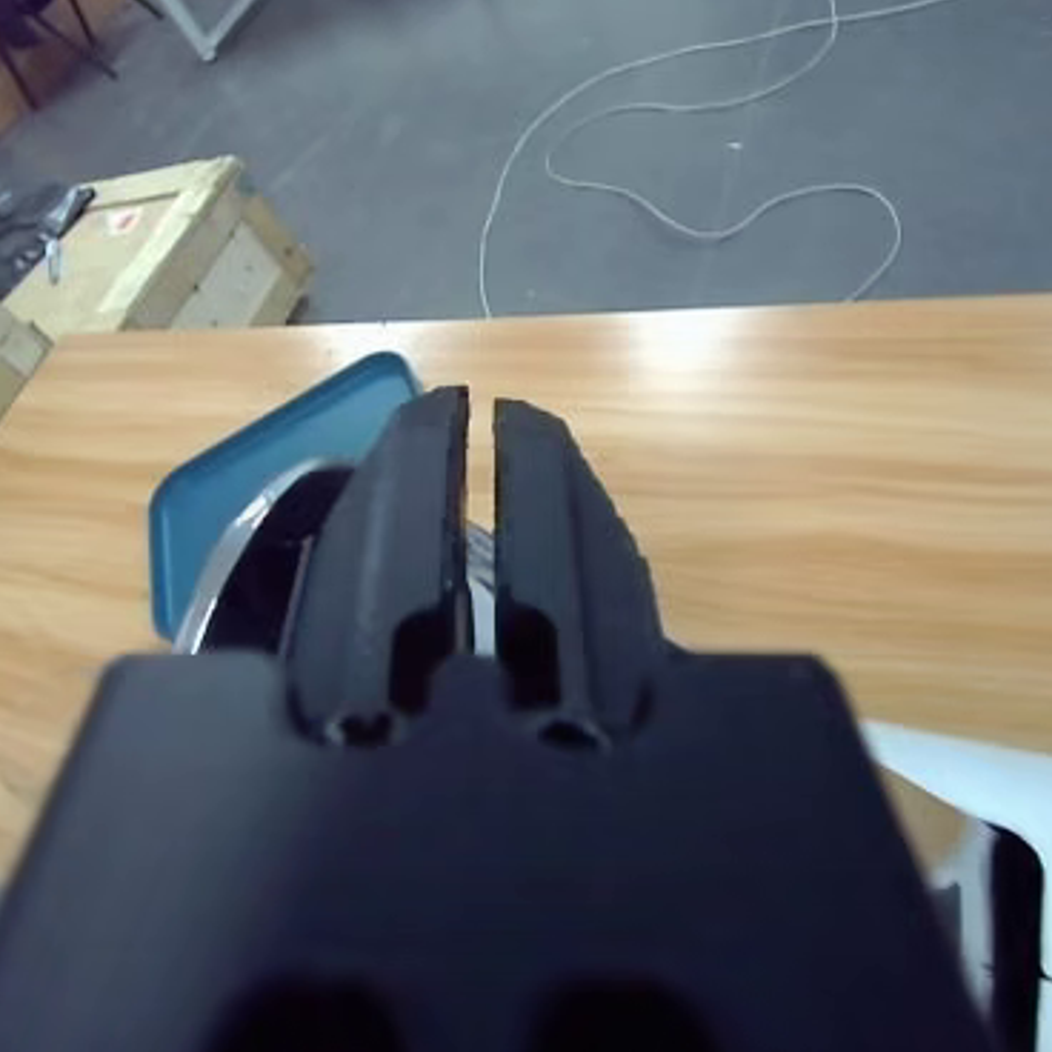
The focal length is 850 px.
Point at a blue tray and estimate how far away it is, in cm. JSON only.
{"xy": [335, 418], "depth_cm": 63.8}
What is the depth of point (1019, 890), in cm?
14.8
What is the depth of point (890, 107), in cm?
167.8
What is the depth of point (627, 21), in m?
2.268
